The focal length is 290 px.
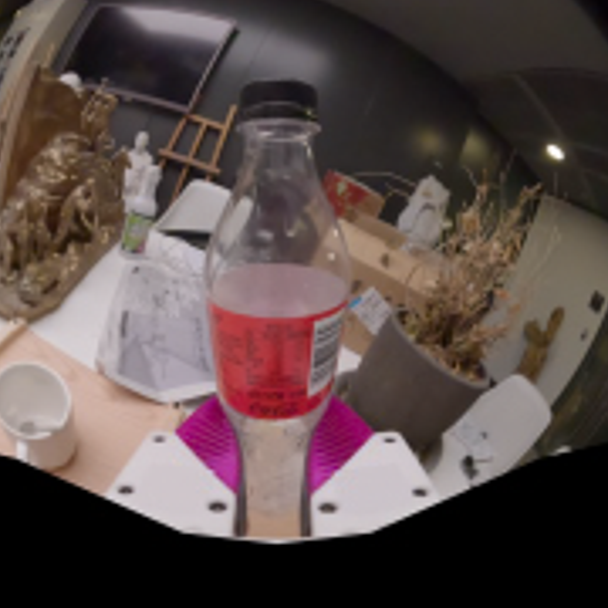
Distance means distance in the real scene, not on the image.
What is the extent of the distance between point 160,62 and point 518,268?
14.780 feet

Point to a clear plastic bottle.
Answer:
(275, 288)

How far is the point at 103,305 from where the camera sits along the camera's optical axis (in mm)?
445

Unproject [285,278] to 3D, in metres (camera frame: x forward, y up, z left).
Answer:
(0.086, 0.007, 0.005)

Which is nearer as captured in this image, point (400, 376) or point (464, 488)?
point (400, 376)

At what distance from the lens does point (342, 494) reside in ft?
0.236

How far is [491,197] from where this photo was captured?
2.628 metres

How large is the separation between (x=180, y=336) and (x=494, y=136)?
3.468 meters

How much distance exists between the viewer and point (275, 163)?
83mm

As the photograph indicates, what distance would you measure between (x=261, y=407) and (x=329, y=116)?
2393 millimetres

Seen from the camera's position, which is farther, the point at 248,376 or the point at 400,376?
the point at 400,376

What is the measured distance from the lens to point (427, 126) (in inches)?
82.10

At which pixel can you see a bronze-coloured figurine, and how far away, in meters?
(55, 211), 0.390 meters

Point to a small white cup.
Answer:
(35, 413)

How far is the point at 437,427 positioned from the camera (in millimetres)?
402

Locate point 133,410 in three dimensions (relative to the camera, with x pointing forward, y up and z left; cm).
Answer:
(31.6, -14.3, 21.4)

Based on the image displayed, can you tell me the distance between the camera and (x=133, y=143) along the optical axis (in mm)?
1777

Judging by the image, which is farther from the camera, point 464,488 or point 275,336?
point 464,488

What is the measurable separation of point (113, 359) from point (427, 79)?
114.77 inches

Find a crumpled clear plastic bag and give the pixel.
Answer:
(153, 312)

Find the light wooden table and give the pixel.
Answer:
[109,413]

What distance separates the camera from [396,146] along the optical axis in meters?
2.147
